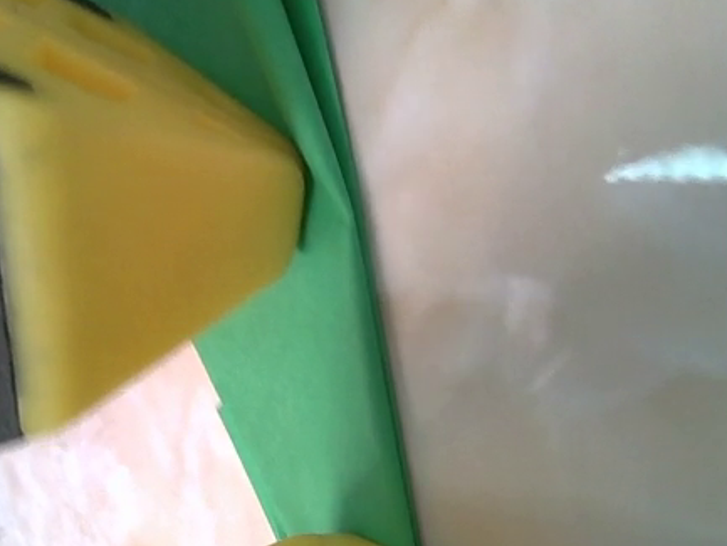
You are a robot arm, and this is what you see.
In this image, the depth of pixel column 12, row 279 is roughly 5.3 cm.
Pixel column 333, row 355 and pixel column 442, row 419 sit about 1.7 cm from each other.
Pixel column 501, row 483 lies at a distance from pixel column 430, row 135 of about 3.7 cm.
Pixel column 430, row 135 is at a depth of 6.9 cm.
